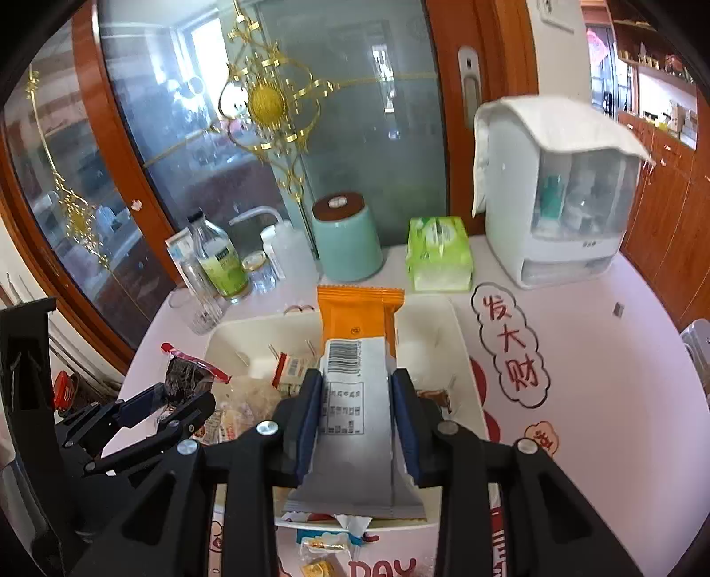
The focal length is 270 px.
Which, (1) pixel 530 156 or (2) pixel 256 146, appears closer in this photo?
(1) pixel 530 156

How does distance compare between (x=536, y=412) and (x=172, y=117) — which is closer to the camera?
(x=536, y=412)

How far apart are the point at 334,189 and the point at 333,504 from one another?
50.1cm

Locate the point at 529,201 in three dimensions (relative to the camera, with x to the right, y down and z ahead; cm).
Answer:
(22.3, -13.4, 27.9)

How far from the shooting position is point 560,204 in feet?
0.974

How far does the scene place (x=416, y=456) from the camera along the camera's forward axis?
7.0 centimetres

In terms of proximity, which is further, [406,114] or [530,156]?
[406,114]

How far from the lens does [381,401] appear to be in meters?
0.106

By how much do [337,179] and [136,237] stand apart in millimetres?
1407

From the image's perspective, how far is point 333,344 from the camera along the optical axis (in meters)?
0.129

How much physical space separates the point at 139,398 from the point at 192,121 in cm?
47.4

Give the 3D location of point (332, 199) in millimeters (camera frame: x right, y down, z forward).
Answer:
(-39, -178, 428)

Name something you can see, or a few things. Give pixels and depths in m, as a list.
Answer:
- orange-and-white packet (358, 354): 0.124 m

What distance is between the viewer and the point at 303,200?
1.612 ft

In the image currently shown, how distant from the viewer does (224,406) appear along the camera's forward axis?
0.281m

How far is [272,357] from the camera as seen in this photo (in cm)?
38.9

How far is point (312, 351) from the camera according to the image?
37.9cm

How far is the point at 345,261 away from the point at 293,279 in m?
0.106
